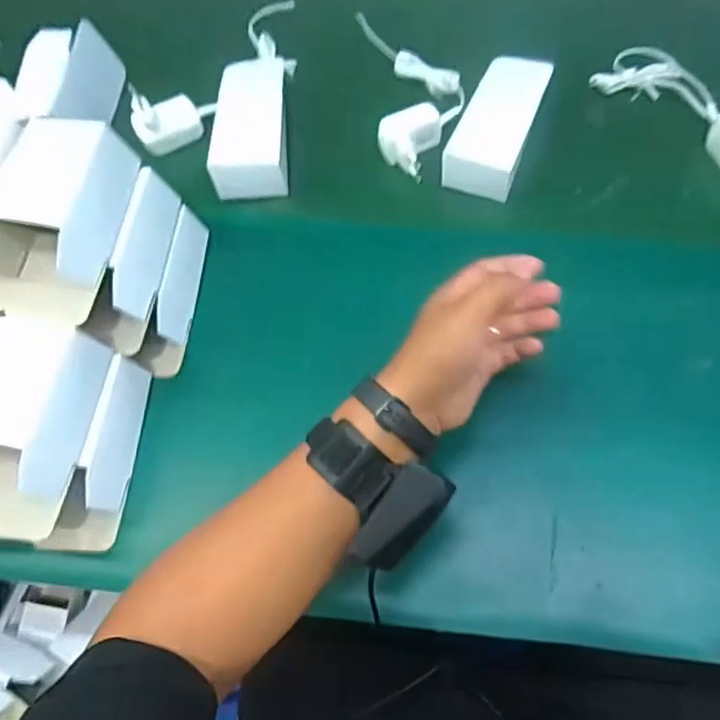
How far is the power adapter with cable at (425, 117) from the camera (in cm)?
59.8
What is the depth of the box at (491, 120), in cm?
56.1
